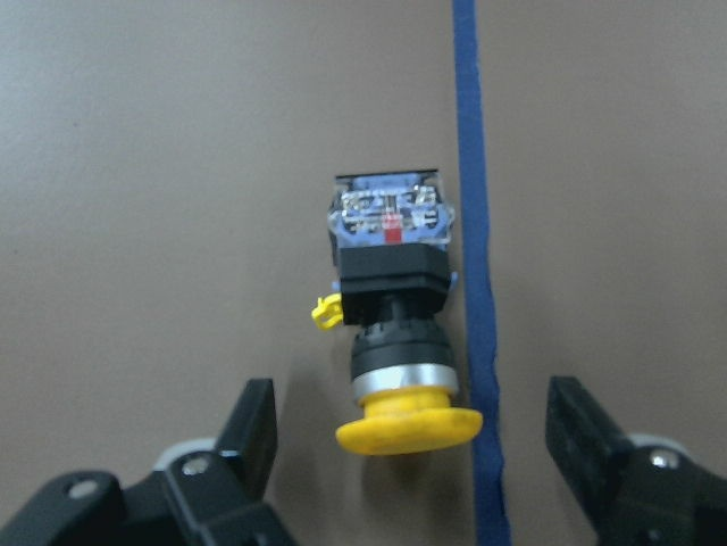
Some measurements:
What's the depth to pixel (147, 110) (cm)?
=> 20.5
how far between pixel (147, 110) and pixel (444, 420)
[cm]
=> 16.2
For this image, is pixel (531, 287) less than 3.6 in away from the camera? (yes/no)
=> No
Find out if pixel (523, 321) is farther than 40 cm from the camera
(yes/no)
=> No
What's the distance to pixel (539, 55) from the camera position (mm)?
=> 217
